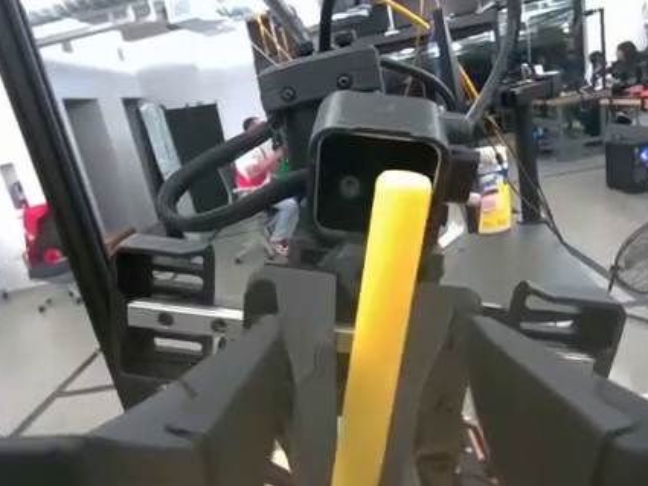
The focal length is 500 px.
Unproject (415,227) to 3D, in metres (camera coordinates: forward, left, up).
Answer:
(0.093, -0.017, 0.003)

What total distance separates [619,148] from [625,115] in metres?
0.543

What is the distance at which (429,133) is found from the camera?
17.0cm

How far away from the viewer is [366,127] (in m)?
0.169

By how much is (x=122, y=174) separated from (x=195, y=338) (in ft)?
20.615

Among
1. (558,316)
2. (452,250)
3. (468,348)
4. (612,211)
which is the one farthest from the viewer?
(612,211)

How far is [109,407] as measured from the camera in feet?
9.523

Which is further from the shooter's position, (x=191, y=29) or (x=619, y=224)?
(x=191, y=29)

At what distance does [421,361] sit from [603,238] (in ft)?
13.707

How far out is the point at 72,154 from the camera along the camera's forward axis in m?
0.566

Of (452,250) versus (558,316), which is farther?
(452,250)

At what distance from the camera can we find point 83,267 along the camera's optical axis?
0.580m

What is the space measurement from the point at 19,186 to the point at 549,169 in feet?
20.364

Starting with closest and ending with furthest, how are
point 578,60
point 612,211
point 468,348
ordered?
point 468,348
point 612,211
point 578,60

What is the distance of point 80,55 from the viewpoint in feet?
18.750

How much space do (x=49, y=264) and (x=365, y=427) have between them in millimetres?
5854

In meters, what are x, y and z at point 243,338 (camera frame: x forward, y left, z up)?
(0.090, 0.015, -0.018)

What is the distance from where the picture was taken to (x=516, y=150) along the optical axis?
4.078 feet

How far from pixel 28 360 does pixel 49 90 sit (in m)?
4.037

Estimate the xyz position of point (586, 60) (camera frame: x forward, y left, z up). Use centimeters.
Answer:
(527.3, -283.2, 197.2)

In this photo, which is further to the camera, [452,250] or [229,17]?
[229,17]

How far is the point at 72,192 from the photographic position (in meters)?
0.564

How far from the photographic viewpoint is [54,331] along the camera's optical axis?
4.409 metres
